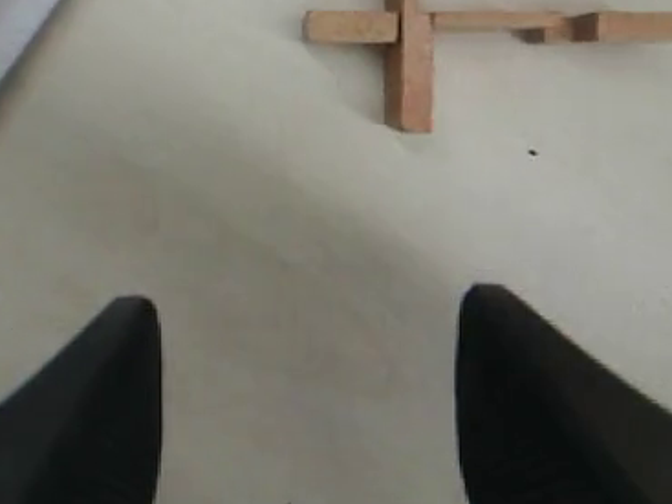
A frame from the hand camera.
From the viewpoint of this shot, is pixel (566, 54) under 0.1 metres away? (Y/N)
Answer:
N
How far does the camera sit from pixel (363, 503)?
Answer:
Close to 0.218 metres.
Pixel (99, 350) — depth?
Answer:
About 0.099 metres.
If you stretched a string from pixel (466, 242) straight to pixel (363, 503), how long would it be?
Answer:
About 0.065 metres, straight-line.
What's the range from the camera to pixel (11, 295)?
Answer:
About 0.202 metres.
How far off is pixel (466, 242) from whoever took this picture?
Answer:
About 0.210 metres from the camera.
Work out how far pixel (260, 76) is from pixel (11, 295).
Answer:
approx 0.075 metres
